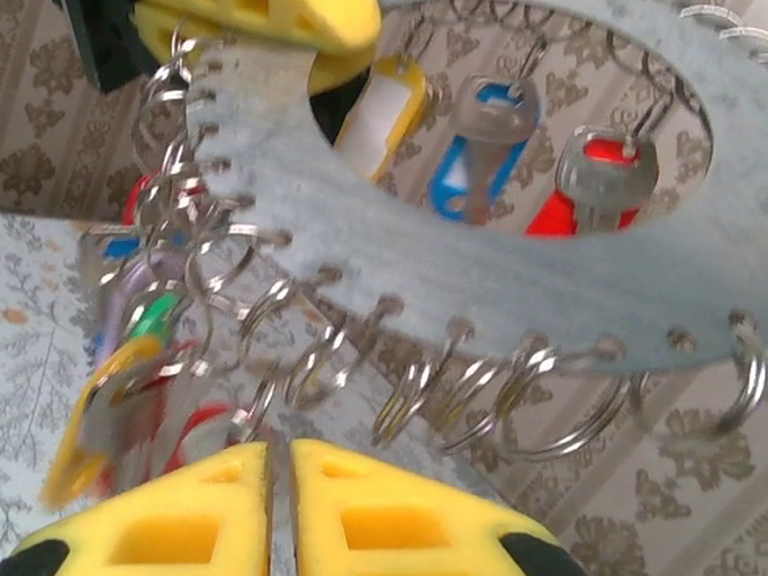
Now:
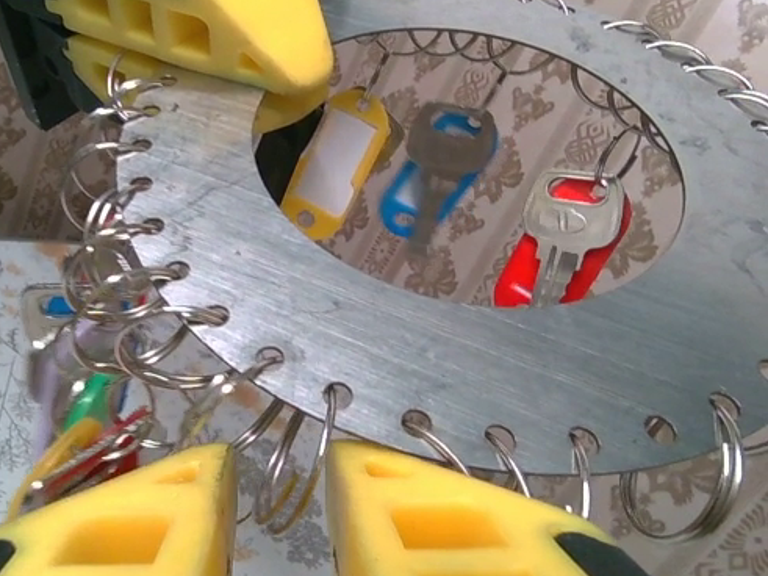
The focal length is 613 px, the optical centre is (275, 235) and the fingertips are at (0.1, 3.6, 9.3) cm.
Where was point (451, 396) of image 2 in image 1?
[493, 308]
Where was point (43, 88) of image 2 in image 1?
[106, 54]
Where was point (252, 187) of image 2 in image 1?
[310, 132]
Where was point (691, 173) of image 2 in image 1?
[719, 125]
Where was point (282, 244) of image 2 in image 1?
[337, 182]
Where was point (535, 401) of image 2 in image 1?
[567, 313]
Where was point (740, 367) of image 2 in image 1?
[760, 291]
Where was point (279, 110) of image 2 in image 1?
[329, 71]
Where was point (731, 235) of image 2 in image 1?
[755, 180]
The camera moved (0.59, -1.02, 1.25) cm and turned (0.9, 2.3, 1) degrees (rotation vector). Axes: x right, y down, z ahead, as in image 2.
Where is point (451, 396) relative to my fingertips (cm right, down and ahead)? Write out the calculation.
Same point in image 1: (493, 308)
Lens distortion: small
With the camera's turn undone = (493, 308) rotated by (-0.9, -2.3, -1) degrees = (467, 313)
Parallax in y = 313 - 396 = -83 px
Pixels from centre = 313 - 235 = 78 px
Depth = (focal length * move down - pixels from centre * move ahead) / parallax = (613 * (-1.02) - 78 * 1.25) / (-83) = (-625.26 - 97.5) / (-83) = -722.76 / (-83) = 8.7 cm
Right of the camera = (x - centre x) * depth / focal length = (451 - 275) * 8.7 / 613 = 2.5 cm
Down from the camera = (y - centre y) * depth / focal length = (396 - 235) * 8.7 / 613 = 2.3 cm
Offset = (right, down, depth) - fingertips = (2.5, 2.3, 8.7) - (0.1, 3.6, 9.3) = (2.4, -1.3, -0.6) cm
Is that point where the fingertips would close? maybe
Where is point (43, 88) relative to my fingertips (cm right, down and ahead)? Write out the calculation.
Same point in image 1: (106, 54)
Lens distortion: small
With the camera's turn undone = (106, 54) rotated by (-0.9, -2.3, -1) degrees = (77, 66)
Parallax in x = 77 - 43 = 34 px
Pixels from centre = 77 - 275 = -198 px
Depth = (focal length * move right - pixels from centre * move ahead) / parallax = (613 * 0.59 - (-198) * 1.25) / 34 = (361.67 - (-247.5)) / 34 = 609.17 / 34 = 17.9 cm
Right of the camera = (x - centre x) * depth / focal length = (43 - 275) * 17.9 / 613 = -6.8 cm
Down from the camera = (y - centre y) * depth / focal length = (88 - 235) * 17.9 / 613 = -4.3 cm
Offset = (right, down, depth) - fingertips = (-6.8, -4.3, 17.9) - (0.1, 3.6, 9.3) = (-6.9, -7.9, 8.6) cm
Is that point where the fingertips would close? no
